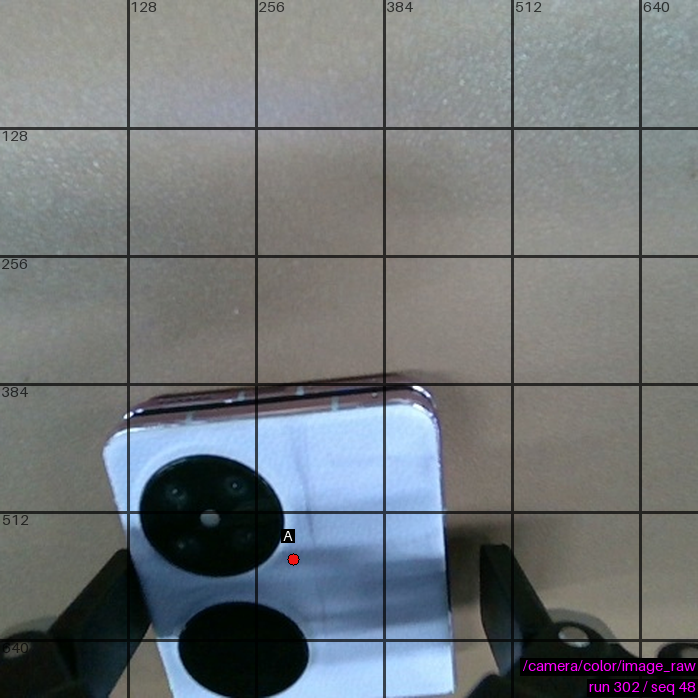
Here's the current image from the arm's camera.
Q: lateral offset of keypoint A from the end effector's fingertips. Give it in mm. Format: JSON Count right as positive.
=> {"right_mm": -3}
